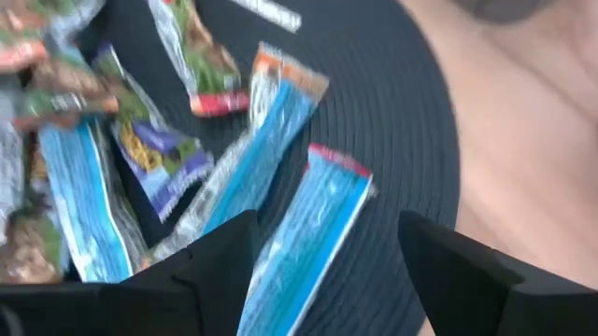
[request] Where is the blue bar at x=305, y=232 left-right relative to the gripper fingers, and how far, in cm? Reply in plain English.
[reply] Estimate: 0.8 centimeters to the left.
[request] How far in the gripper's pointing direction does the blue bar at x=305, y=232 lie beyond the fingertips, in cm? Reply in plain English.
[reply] About 2.4 centimeters along the axis.
